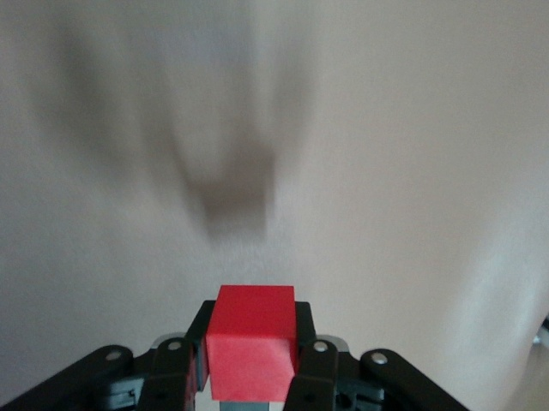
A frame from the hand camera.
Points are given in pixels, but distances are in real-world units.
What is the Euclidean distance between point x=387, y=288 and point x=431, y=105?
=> Measured in 3D, the distance from point x=387, y=288 to point x=431, y=105 is 0.131 m.
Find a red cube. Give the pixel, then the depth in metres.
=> x=252, y=343, 0.124 m
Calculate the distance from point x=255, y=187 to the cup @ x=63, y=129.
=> The camera can't see the cup from here.
